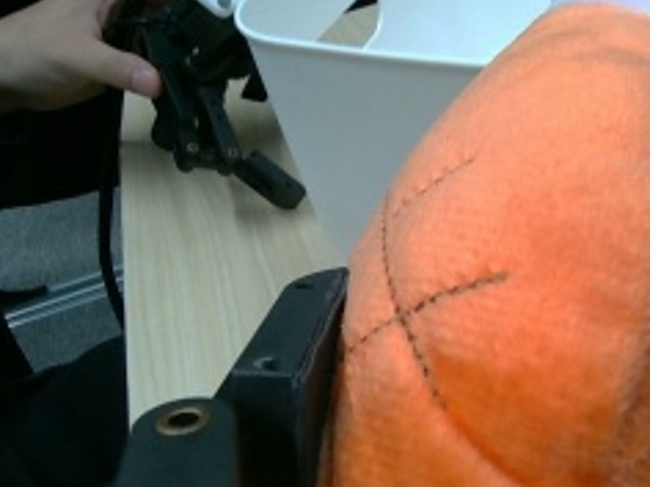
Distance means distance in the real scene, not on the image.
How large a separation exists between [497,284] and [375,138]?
159 mm

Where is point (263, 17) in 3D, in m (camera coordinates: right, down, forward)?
(-0.023, -0.089, 0.248)

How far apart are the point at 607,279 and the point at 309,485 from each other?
0.04 meters

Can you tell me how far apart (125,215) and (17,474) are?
16.6 centimetres

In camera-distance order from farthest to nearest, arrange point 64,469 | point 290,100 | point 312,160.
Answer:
point 64,469
point 312,160
point 290,100

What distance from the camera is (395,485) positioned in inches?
2.62

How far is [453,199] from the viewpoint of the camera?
0.234 feet

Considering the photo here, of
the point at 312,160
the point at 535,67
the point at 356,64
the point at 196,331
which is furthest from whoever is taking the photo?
the point at 196,331

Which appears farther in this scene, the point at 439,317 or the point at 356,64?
the point at 356,64

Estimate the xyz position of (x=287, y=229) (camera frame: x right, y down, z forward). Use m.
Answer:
(-0.021, -0.008, 0.371)

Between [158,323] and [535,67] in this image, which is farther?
[158,323]

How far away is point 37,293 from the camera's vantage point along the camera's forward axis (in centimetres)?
139.8

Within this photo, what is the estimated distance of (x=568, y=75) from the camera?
0.07m

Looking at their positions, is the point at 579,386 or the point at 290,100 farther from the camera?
the point at 290,100

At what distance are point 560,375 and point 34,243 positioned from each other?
165.5cm

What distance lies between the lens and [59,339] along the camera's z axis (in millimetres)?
1291

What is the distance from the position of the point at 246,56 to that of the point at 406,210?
330mm

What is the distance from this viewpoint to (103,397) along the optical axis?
409 mm

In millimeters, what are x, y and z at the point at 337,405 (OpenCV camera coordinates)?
(2, 21, 77)

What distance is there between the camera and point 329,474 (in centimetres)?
7.5

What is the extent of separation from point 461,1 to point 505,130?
29.1 centimetres

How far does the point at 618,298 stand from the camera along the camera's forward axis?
0.06 meters

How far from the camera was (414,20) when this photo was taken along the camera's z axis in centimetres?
33.6
